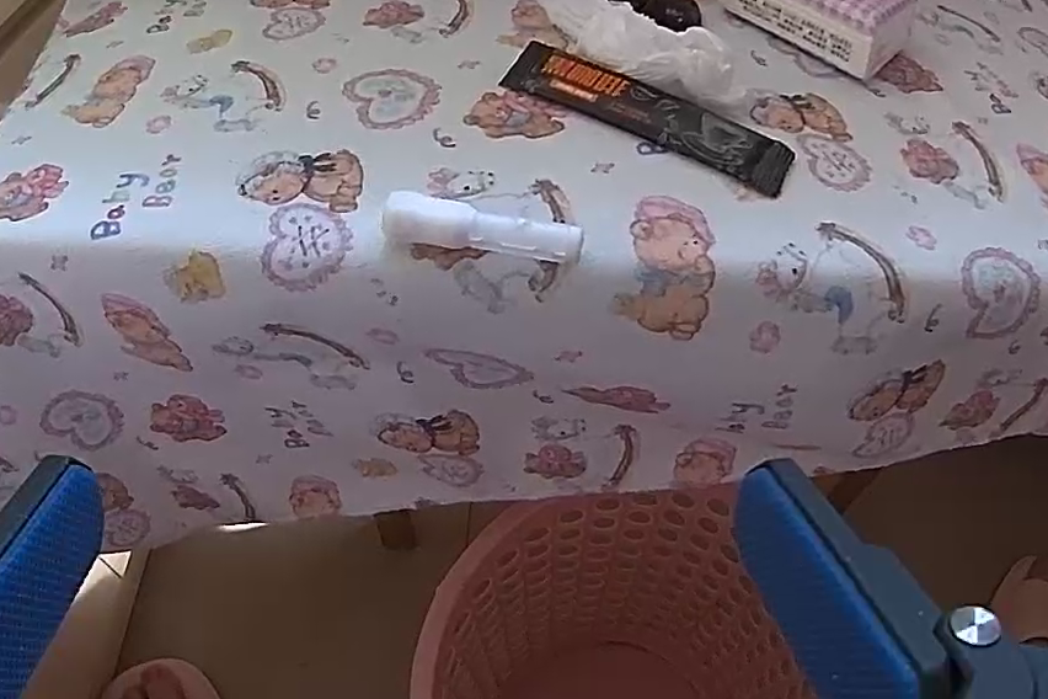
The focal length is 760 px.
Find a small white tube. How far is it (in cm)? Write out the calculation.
Position in the image: (484, 229)
Edges: (383, 216), (582, 239)
Size in the image = √((582 - 383)² + (239 - 216)²) = 200 px
Actual size ≈ 5.2 cm
Depth = focal length · actual size / size in the image = 760 · 5.2 / 200 = 19.8 cm
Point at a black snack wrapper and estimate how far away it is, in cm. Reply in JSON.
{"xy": [650, 118], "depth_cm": 22.8}
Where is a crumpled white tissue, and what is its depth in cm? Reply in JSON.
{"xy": [650, 32], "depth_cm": 22.9}
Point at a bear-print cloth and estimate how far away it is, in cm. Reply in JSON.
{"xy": [370, 112], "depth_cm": 24.7}
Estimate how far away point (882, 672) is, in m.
0.061
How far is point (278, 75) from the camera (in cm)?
26.9
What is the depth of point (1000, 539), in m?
0.488
